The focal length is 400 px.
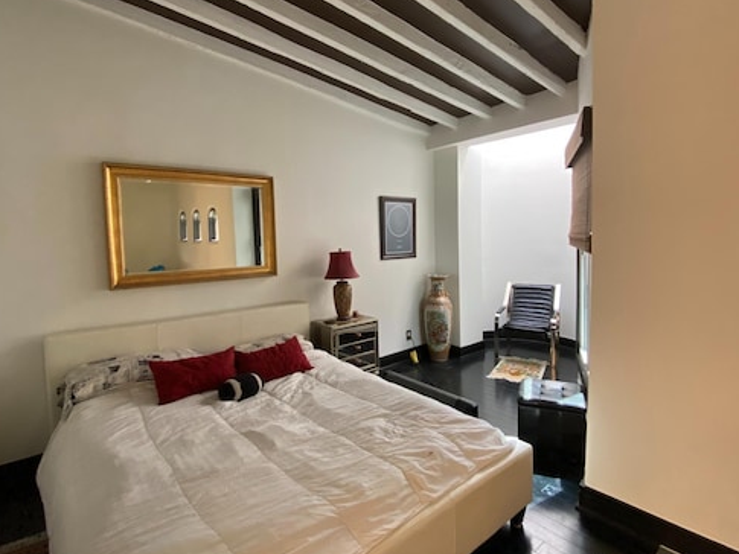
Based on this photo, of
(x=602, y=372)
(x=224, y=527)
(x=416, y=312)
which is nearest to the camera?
(x=224, y=527)

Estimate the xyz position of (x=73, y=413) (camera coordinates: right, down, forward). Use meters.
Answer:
(-1.60, 0.73, 2.25)

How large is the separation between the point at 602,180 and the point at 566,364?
310 cm

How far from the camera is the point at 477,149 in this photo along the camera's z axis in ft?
16.1

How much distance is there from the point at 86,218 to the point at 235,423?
173 centimetres

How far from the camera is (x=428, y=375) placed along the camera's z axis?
4300mm

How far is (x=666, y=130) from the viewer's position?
5.64 ft

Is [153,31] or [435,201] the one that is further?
[435,201]

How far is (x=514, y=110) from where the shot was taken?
150 inches

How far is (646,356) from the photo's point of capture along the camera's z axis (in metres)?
1.87

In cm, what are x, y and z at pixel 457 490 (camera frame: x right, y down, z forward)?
(37, 87, 166)

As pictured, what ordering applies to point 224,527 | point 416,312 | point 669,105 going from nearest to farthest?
1. point 224,527
2. point 669,105
3. point 416,312

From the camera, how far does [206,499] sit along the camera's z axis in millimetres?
1513

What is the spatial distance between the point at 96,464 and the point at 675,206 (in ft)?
9.07

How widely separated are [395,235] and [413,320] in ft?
3.46

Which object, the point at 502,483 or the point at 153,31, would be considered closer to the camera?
the point at 502,483

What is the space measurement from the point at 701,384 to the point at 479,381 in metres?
2.46

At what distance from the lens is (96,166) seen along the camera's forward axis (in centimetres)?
269

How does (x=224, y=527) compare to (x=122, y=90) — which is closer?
(x=224, y=527)

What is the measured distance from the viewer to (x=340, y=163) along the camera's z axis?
3.91 m

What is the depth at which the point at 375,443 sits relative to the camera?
73.6 inches

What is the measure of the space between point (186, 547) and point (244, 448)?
60cm

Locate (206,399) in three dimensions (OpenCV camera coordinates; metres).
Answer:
(-0.97, 0.73, 2.44)
